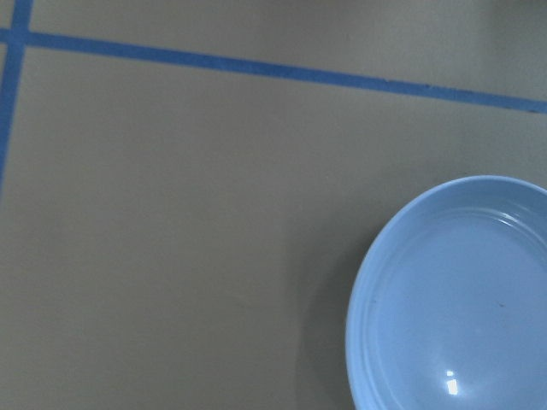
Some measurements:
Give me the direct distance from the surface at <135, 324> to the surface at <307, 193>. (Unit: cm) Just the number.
12.8
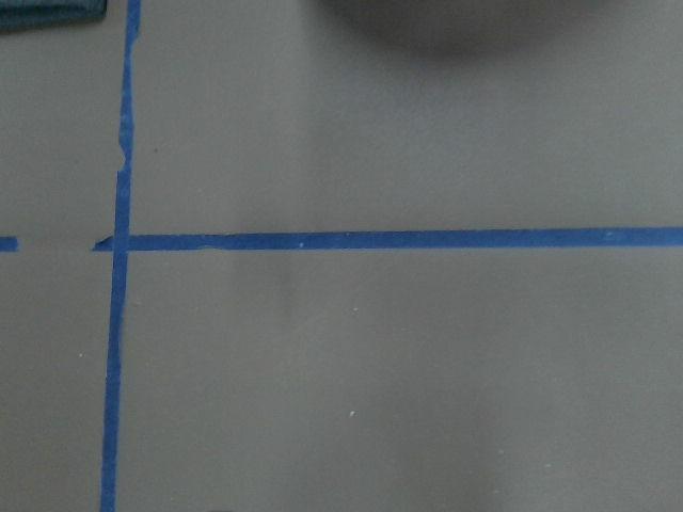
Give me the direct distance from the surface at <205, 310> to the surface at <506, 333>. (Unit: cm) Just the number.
15.2
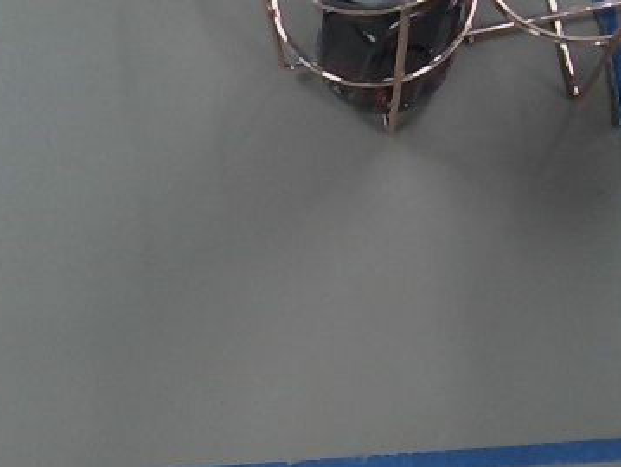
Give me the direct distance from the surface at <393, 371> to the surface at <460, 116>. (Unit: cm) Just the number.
12.5
